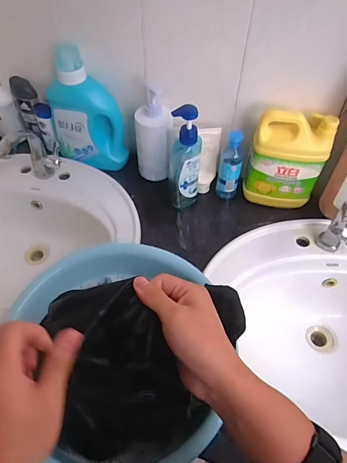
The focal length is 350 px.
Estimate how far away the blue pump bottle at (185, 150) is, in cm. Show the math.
Endpoints: (187, 103), (183, 208)
Actual size ≈ 21.7 cm
Size in the image = sqrt((187 - 183)^2 + (208 - 103)^2) = 105 px
Distance = focal length * actual size / size in the image = 350 * 21.7 / 105 = 72.3 cm
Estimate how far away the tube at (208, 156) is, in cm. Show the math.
Endpoints: (208, 128), (207, 192)
Actual size ≈ 14.5 cm
Size in the image = sqrt((208 - 207)^2 + (192 - 128)^2) = 64 px
Distance = focal length * actual size / size in the image = 350 * 14.5 / 64 = 79.3 cm
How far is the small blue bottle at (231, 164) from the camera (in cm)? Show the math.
Endpoints: (236, 129), (225, 199)
Actual size ≈ 15.6 cm
Size in the image = sqrt((236 - 225)^2 + (199 - 129)^2) = 71 px
Distance = focal length * actual size / size in the image = 350 * 15.6 / 71 = 76.9 cm
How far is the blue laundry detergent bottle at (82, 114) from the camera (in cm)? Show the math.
Endpoints: (66, 43), (101, 170)
Actual size ≈ 29.3 cm
Size in the image = sqrt((101 - 66)^2 + (170 - 43)^2) = 132 px
Distance = focal length * actual size / size in the image = 350 * 29.3 / 132 = 77.7 cm
